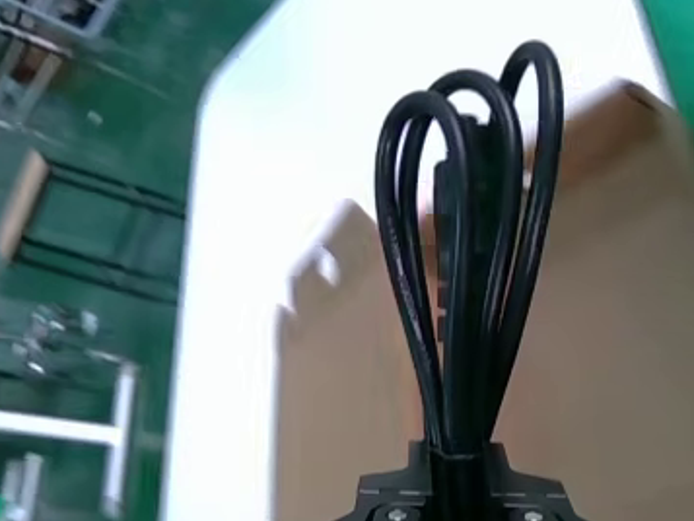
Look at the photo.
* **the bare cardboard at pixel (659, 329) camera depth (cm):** 37
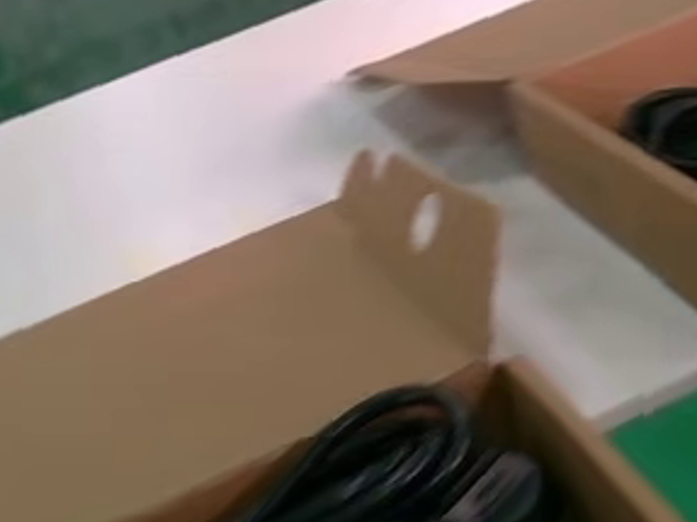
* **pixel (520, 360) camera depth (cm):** 31
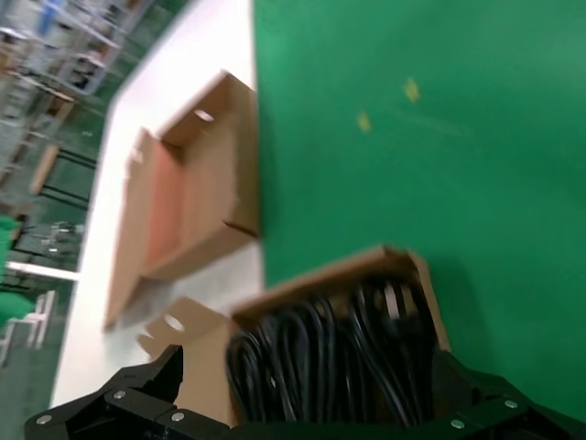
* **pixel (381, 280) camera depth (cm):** 26
